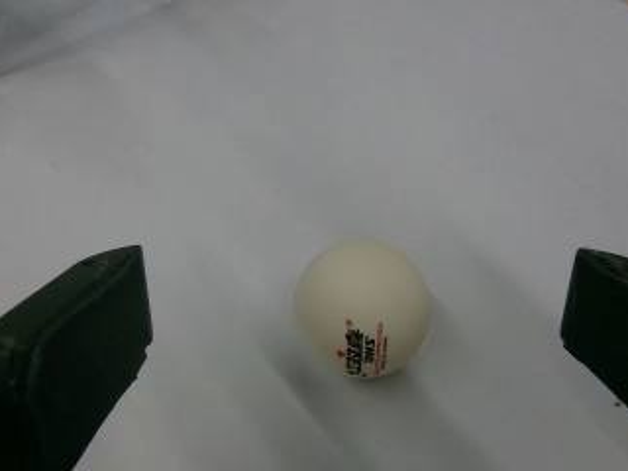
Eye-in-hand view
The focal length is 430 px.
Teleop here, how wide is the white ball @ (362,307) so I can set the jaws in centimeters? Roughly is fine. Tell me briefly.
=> Side to side, the width of the white ball @ (362,307) is about 4 centimetres.
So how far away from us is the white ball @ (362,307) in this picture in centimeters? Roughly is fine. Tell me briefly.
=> From the viewpoint of this photo, the white ball @ (362,307) is 11 centimetres away.
